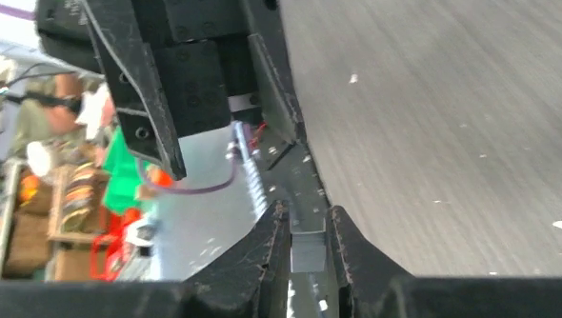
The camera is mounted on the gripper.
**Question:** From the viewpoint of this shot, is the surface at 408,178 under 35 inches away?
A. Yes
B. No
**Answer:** A.

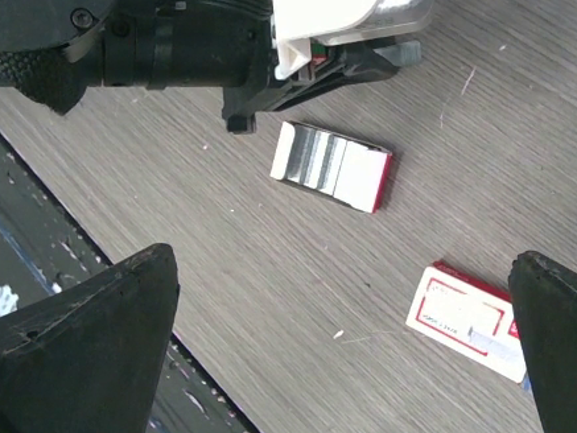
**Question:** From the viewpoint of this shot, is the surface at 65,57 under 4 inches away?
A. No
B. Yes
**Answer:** A.

